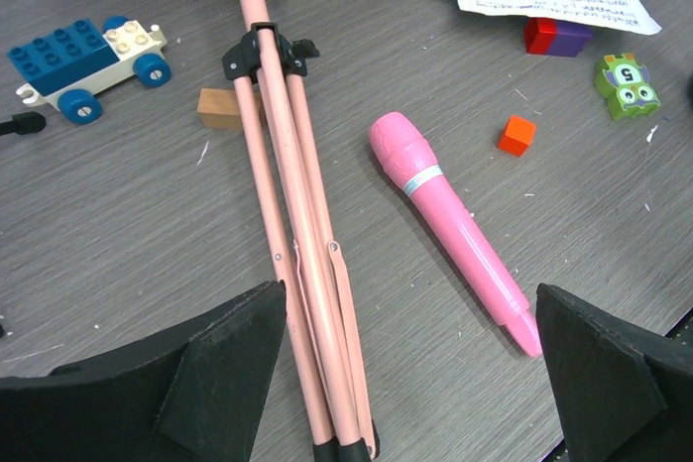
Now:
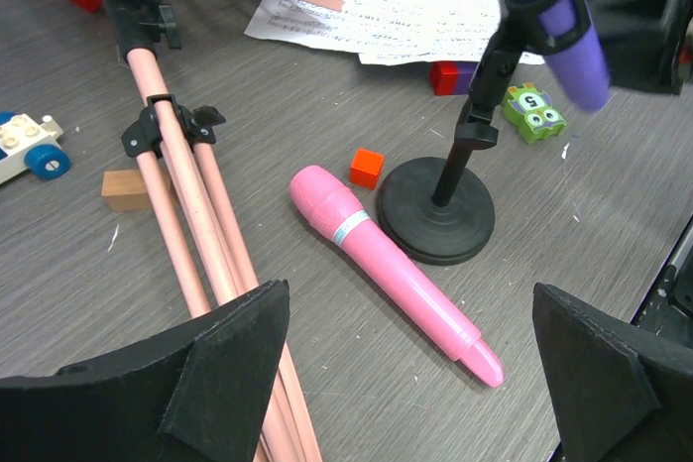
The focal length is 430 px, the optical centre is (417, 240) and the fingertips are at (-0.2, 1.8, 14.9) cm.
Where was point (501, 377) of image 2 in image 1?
[540, 349]
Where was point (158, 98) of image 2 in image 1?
[262, 26]
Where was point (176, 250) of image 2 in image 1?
[262, 177]
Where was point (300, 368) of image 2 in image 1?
[357, 304]
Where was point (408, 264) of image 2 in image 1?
[471, 224]
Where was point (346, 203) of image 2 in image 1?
[422, 156]
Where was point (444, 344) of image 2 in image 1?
[492, 308]
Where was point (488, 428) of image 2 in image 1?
[518, 392]
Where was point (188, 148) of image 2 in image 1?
[283, 79]
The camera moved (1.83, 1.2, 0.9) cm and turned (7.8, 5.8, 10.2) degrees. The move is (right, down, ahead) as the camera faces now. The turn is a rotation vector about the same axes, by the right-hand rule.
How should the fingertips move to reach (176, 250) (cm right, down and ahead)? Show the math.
In image 1: (262, 177)
Lens distortion: small
With the camera's turn undone = (262, 177) rotated by (-7.8, -5.8, -10.2) degrees = (208, 268)
Disparity in x = 208 - 176 = 32 px
Pixels from centre = 208 - 417 = -209 px
Depth = (focal length * move right - pixels from centre * move ahead) / disparity = (430 * 1.83 - (-209) * 0.9) / 32 = (786.9 - (-188.1)) / 32 = 975 / 32 = 30.5 cm
Right of the camera = (x - centre x) * depth / focal length = (176 - 417) * 30.5 / 430 = -17.1 cm
Down from the camera = (y - centre y) * depth / focal length = (250 - 240) * 30.5 / 430 = 0.7 cm
From the fingertips = (right, down, depth) - fingertips = (-17.1, 0.7, 30.5) - (-0.2, 1.8, 14.9) = (-16.9, -1.1, 15.6) cm
Between the fingers? no
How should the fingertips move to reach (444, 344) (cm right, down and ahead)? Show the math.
In image 1: (492, 308)
Lens distortion: small
With the camera's turn undone = (492, 308) rotated by (-7.8, -5.8, -10.2) degrees = (466, 357)
Disparity in x = 466 - 444 = 22 px
Pixels from centre = 466 - 417 = 49 px
Depth = (focal length * move right - pixels from centre * move ahead) / disparity = (430 * 1.83 - 49 * 0.9) / 22 = (786.9 - 44.1) / 22 = 742.8 / 22 = 33.8 cm
Right of the camera = (x - centre x) * depth / focal length = (444 - 417) * 33.8 / 430 = 2.1 cm
Down from the camera = (y - centre y) * depth / focal length = (344 - 240) * 33.8 / 430 = 8.2 cm
From the fingertips = (right, down, depth) - fingertips = (2.1, 8.2, 33.8) - (-0.2, 1.8, 14.9) = (2.3, 6.4, 18.9) cm
Between the fingers? no
